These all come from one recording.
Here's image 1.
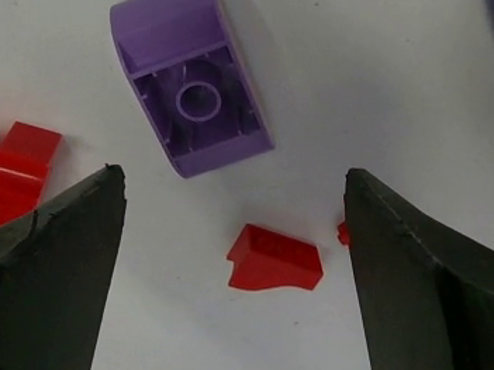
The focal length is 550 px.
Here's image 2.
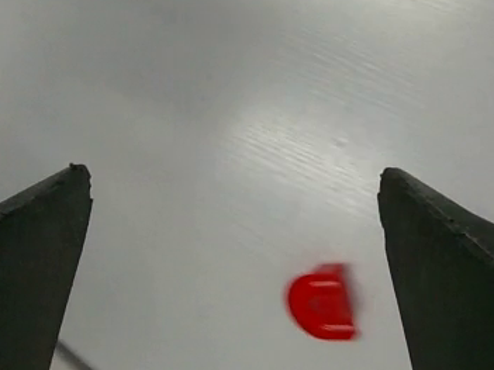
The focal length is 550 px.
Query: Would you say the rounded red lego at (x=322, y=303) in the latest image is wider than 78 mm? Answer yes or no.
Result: No
